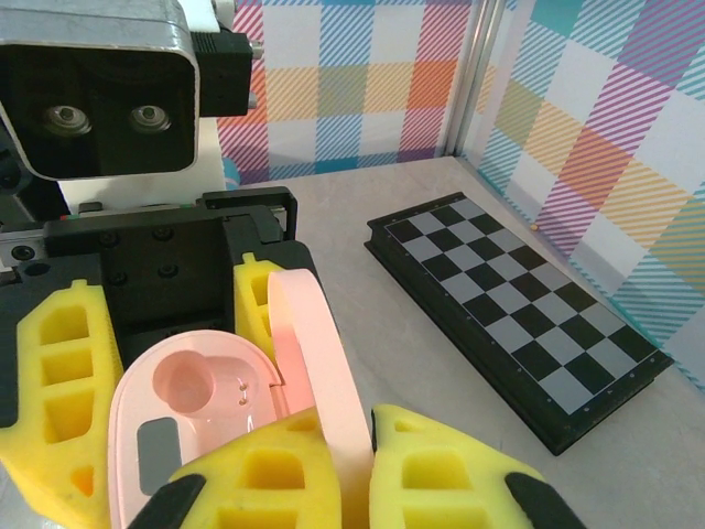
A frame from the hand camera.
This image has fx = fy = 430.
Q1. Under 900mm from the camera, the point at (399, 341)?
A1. Yes.

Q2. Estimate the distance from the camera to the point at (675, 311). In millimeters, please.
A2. About 536mm.

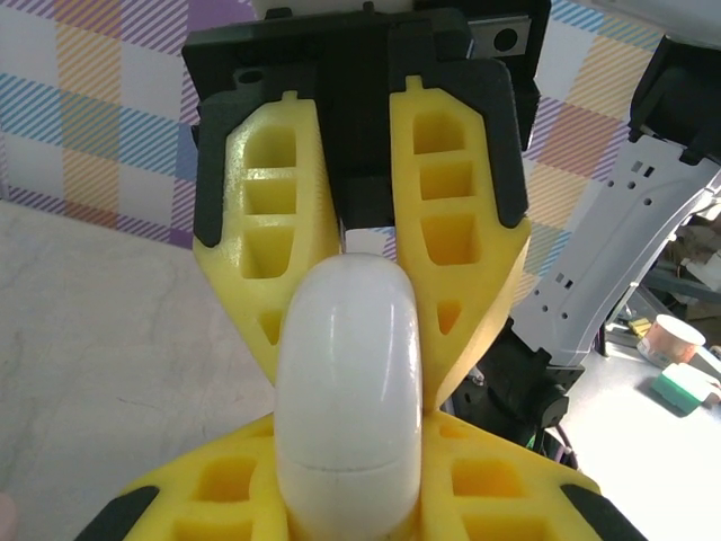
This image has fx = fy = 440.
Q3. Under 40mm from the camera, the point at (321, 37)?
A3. No.

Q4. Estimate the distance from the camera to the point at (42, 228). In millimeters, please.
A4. About 611mm.

